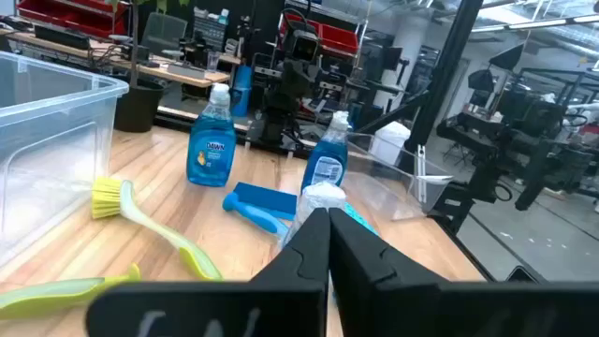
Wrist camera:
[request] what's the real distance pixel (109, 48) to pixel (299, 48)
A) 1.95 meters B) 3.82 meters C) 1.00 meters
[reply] A) 1.95 meters
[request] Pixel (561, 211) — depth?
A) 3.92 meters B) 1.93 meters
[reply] A) 3.92 meters
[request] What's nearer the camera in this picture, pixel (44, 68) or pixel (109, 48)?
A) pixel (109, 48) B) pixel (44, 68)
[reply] B) pixel (44, 68)
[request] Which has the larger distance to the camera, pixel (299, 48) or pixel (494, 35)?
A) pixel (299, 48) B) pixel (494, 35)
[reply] B) pixel (494, 35)
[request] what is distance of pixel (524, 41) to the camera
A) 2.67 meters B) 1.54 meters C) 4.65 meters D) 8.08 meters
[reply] C) 4.65 meters
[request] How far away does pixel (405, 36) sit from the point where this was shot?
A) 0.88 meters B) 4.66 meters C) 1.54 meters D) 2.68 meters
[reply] B) 4.66 meters
